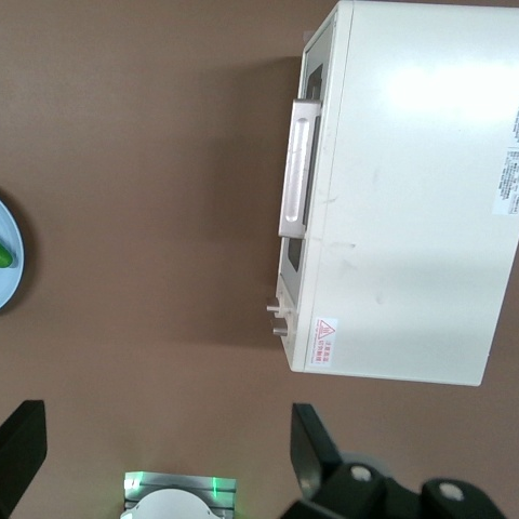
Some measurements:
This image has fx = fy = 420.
To line the hand up with the handle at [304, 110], how far left or right, and how far up or down?
a: left: 105 millimeters, then down: 163 millimeters
b: right: 105 millimeters, then up: 163 millimeters
c: right: 105 millimeters, then down: 163 millimeters
d: left: 105 millimeters, then up: 163 millimeters
-> b
Is the handle still farther away than 200 millimeters along the line the tool tip is pointing?
a: No
b: Yes
-> b
